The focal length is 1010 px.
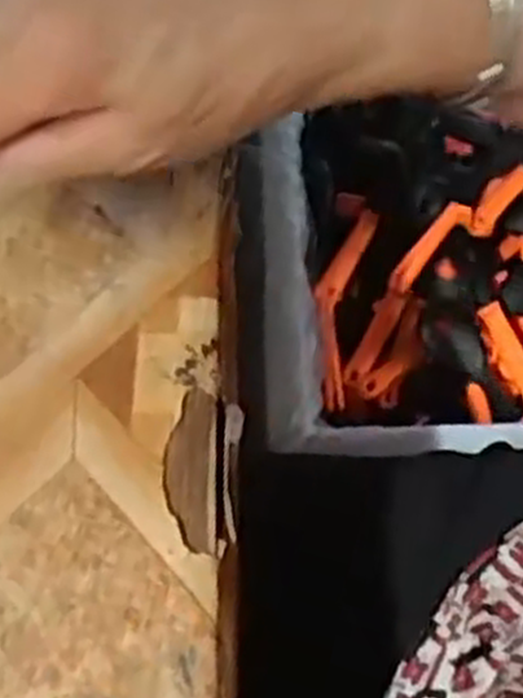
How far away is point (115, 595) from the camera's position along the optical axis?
0.319 m

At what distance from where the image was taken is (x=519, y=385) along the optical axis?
0.687m

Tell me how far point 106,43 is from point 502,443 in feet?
1.184

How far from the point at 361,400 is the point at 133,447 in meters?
0.362

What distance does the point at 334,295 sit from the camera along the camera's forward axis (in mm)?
685

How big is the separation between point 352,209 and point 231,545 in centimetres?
42.3

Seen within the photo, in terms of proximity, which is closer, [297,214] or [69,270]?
[69,270]

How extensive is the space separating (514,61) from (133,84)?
4.85 inches

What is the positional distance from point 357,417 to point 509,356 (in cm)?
10.9

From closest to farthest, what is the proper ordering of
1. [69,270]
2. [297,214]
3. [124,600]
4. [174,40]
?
[174,40]
[124,600]
[69,270]
[297,214]

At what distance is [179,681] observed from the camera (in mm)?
306

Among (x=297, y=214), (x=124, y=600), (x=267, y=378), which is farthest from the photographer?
(x=297, y=214)

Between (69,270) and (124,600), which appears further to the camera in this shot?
(69,270)

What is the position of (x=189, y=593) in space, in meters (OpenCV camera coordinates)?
(-0.022, 0.073, 0.318)

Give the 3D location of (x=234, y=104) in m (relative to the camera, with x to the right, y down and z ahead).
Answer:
(-0.008, -0.072, 0.291)

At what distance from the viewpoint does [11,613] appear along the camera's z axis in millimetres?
317

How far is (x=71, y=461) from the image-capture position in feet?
1.119

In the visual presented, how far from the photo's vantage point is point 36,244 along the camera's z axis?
1.264 feet

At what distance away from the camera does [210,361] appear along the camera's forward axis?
36.2 cm

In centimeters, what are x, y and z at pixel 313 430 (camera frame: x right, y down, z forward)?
(3.0, 4.5, 59.2)

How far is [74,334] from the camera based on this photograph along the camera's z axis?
36.6 cm
